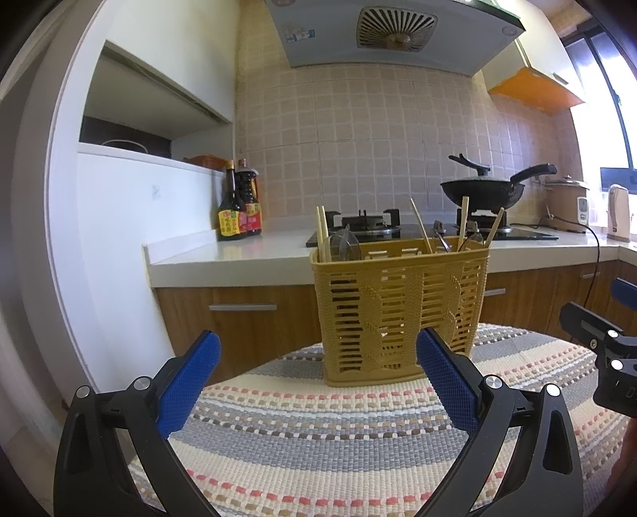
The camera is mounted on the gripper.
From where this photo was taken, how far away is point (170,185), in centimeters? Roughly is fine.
About 53 cm
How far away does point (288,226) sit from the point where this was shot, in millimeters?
About 1003 mm
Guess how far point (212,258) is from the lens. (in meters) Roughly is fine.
About 0.46 m
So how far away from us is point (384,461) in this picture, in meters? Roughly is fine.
About 0.15 m
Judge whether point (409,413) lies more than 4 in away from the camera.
Yes
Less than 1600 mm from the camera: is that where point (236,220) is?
Yes
